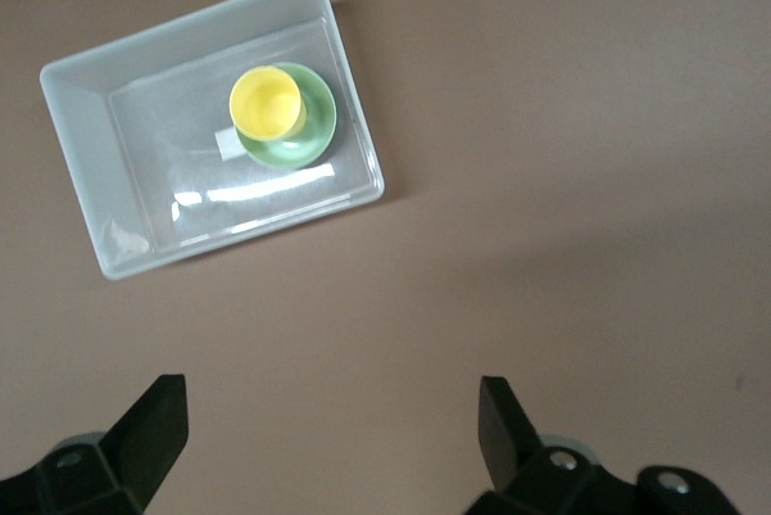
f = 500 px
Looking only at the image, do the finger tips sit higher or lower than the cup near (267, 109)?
Lower
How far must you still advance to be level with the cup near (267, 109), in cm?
35.9
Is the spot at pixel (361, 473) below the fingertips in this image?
Yes
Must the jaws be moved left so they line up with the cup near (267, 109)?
Yes
